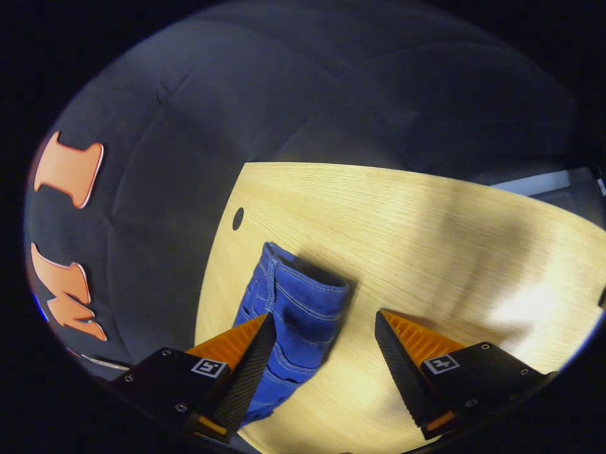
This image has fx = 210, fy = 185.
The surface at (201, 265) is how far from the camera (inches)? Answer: Approximately 22.3 in.
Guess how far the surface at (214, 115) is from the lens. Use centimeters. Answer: It's roughly 40.5 cm from the lens.
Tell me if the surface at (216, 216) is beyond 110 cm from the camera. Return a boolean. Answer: false
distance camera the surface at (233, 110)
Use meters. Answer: It's roughly 0.414 m from the lens.
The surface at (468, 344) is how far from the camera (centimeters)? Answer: Depth: 6.5 cm.
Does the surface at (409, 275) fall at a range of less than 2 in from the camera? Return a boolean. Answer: false
